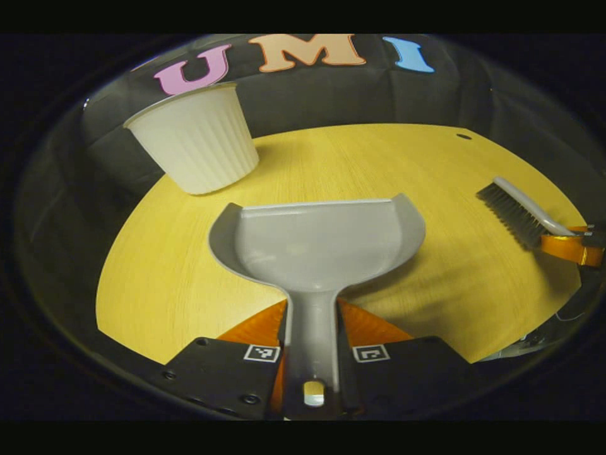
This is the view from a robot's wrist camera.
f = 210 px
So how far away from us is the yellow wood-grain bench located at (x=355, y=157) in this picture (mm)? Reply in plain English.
Depth: 315 millimeters.
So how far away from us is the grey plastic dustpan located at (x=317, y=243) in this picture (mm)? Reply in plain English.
Depth: 191 millimeters.
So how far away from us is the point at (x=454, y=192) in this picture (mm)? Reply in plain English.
Depth: 213 millimeters.
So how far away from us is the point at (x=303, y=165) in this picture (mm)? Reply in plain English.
Depth: 321 millimeters.
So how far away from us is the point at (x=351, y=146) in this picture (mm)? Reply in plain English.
Depth: 353 millimeters.
